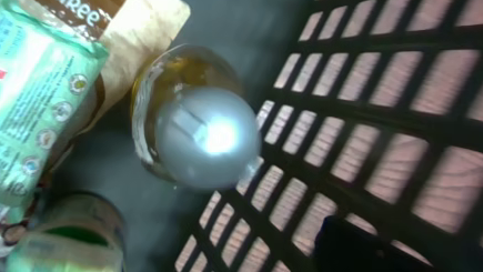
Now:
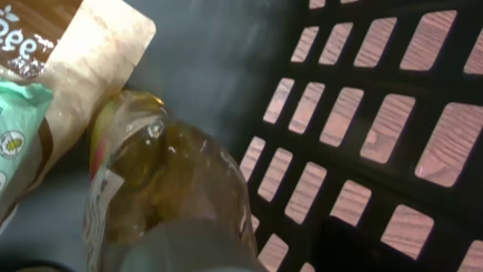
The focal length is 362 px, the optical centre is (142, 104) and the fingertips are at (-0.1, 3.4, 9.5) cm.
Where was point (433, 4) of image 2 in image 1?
out of view
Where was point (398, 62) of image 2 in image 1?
[372, 31]
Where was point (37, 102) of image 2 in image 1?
[97, 56]
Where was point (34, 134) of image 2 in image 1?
[93, 82]
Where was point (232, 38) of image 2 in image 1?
[251, 23]
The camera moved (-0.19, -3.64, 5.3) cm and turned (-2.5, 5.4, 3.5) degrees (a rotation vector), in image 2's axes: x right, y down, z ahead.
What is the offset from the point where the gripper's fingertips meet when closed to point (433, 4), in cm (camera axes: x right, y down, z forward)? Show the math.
Same point in image 1: out of view, so can't triangulate
Depth ≈ 13.2 cm
Right of the camera ≈ 10.8 cm
Down from the camera ≈ -3.7 cm
From the fingertips = (right, down, depth) − fingertips = (10.8, -3.7, 13.2) − (-0.1, 3.4, 9.5) = (10.9, -7.1, 3.7) cm
Between the fingers? no
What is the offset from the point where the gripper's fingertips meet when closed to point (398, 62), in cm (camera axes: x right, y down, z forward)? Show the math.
Same point in image 1: (372, 31)
Lens distortion: small
Corrected for the turn = (372, 31) rotated by (2.5, -5.4, -3.5) degrees = (324, 6)
Shift in x = 324 − 398 = -74 px
Pixels from centre = 324 − 142 = 182 px
Depth = (focal length × move right − pixels from centre × move ahead) / shift = (362 × (-0.19) − 182 × 5.3) / (-74) = (-68.78 − 964.6) / (-74) = -1033.38 / (-74) = 14.0 cm
Right of the camera = (x − centre x) × depth / focal length = (398 − 142) × 14.0 / 362 = 9.9 cm
Down from the camera = (y − centre y) × depth / focal length = (62 − 104) × 14.0 / 362 = -1.6 cm
From the fingertips = (right, down, depth) − fingertips = (9.9, -1.6, 14.0) − (-0.1, 3.4, 9.5) = (10.0, -5.0, 4.5) cm
Between the fingers? no
